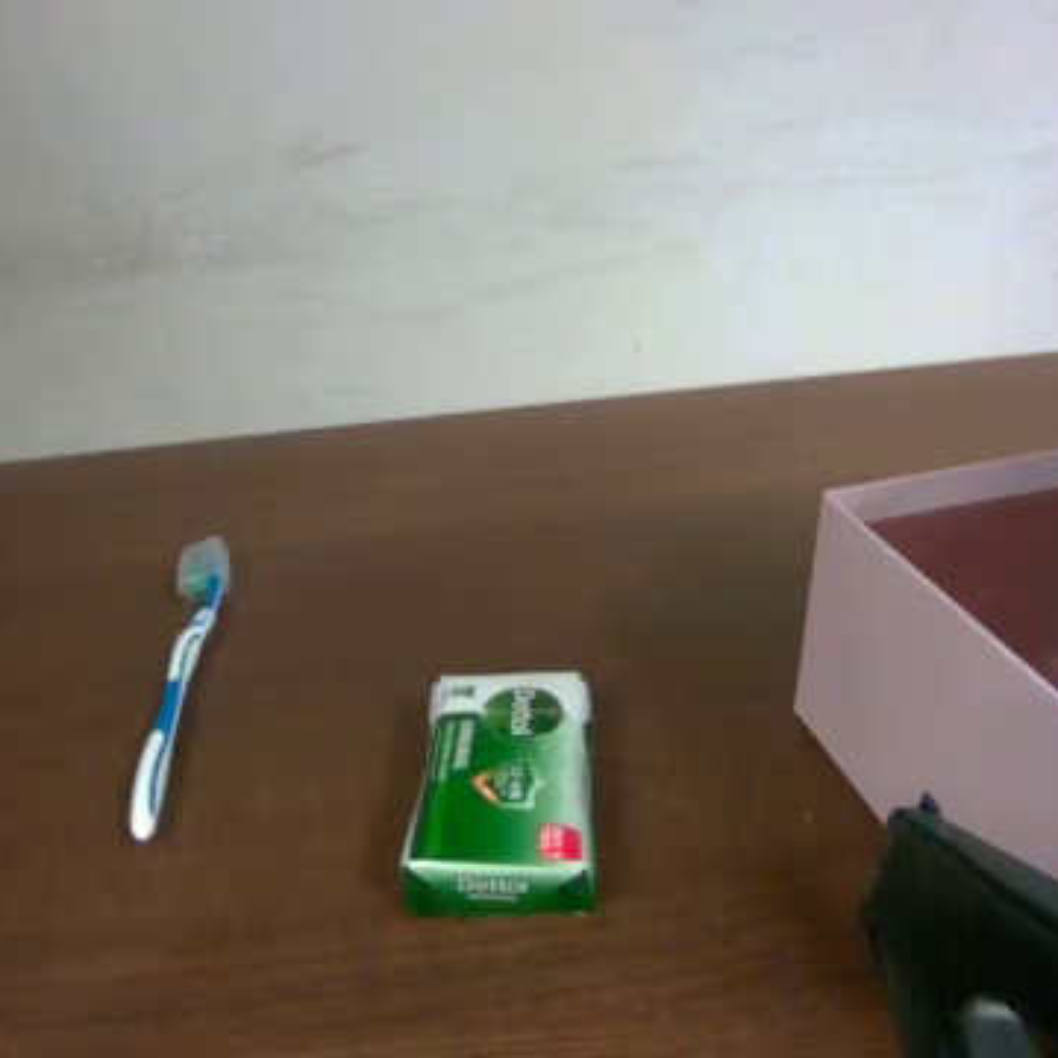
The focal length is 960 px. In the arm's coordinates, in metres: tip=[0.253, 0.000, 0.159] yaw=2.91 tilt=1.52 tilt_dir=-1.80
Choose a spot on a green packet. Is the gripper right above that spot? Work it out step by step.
Green packet: pixel (498, 841)
Spot straight below the gripper: below the image
Error right in the image ≈ 0.010 m
Error up in the image ≈ 0.134 m
Image right, in the arm's axes = (cos(yaw), sin(yaw)) = (cos(2.91), sin(2.91)) = (-0.973, 0.230)
Image up, in the arm's axes = (-sin(yaw), cos(yaw)) = (-0.230, -0.973)
Move = error right × image right + error up × image up = 0.010 × (-0.973, 0.230) + 0.134 × (-0.230, -0.973) = (-0.041, -0.128) m
Target = tip + move = (0.253, 0.000) + (-0.041, -0.128) = (0.212, -0.128) m
Distance to move = √((-0.041)² + (-0.128)²) = 0.134 m
Lined up (within 0.02 m)? 0.134 ≥ 0.02, so no
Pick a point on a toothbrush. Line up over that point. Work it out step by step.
Toothbrush: pixel (204, 574)
Spot straight below the gripper: below the image
Error right in the image ≈ -0.120 m
Error up in the image ≈ 0.327 m
Image right, in the arm's axes = (cos(yaw), sin(yaw)) = (cos(2.91), sin(2.91)) = (-0.973, 0.230)
Image up, in the arm's axes = (-sin(yaw), cos(yaw)) = (-0.230, -0.973)
Move = error right × image right + error up × image up = -0.120 × (-0.973, 0.230) + 0.327 × (-0.230, -0.973) = (0.042, -0.346) m
Target = tip + move = (0.253, 0.000) + (0.042, -0.346) = (0.295, -0.346) m
Distance to move = √(0.042² + (-0.346)²) = 0.349 m
Lined up to begin with (within 0.02 m)? 0.349 ≥ 0.02, so no
